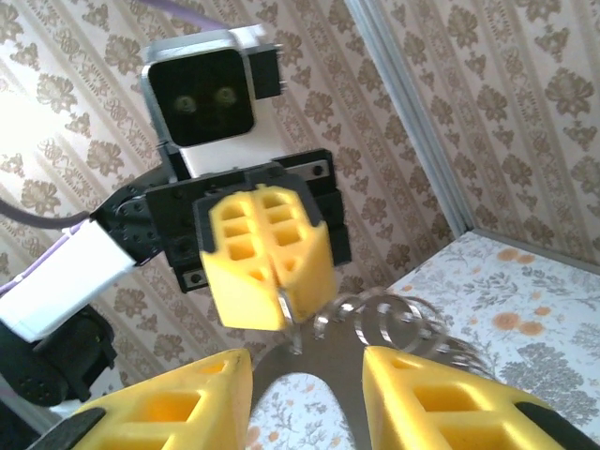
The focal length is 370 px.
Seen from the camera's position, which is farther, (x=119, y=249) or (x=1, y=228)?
(x=1, y=228)

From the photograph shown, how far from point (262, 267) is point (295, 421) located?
2.019 feet

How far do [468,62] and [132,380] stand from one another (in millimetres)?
933

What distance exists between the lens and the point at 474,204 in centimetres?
85.6

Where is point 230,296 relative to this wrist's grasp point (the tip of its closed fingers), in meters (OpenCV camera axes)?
(-0.029, -0.008, 0.045)

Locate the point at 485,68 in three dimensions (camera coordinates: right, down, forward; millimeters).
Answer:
(299, -255, 595)

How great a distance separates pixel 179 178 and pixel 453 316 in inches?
22.76

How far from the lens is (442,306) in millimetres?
706

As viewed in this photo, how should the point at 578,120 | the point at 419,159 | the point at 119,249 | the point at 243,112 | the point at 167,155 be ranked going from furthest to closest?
the point at 419,159
the point at 578,120
the point at 119,249
the point at 167,155
the point at 243,112

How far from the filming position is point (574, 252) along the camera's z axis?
25.81 inches

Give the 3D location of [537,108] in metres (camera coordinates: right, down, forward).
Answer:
(0.356, -0.177, 0.549)

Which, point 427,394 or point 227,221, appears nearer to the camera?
point 427,394

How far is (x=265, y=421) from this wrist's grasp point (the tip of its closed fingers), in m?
0.689

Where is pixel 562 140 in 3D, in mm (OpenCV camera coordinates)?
(390, -127, 543)

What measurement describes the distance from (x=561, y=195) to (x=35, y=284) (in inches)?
29.25

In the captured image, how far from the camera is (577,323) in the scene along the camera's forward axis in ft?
1.731

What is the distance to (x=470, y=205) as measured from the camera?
87.9cm

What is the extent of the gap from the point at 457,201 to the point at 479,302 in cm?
30.5

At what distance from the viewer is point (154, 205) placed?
180 mm

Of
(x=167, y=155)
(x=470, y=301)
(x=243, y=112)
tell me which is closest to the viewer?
(x=243, y=112)

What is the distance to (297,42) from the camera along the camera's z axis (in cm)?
75.2

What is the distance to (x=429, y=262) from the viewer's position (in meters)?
0.849

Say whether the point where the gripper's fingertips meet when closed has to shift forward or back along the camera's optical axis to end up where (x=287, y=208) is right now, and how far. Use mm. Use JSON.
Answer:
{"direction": "forward", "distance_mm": 65}

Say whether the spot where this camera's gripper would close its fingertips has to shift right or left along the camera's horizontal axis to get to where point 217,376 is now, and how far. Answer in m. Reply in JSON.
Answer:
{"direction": "left", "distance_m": 0.019}

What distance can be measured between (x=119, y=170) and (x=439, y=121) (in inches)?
26.46

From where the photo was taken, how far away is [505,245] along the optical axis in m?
0.759

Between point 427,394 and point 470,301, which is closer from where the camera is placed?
point 427,394
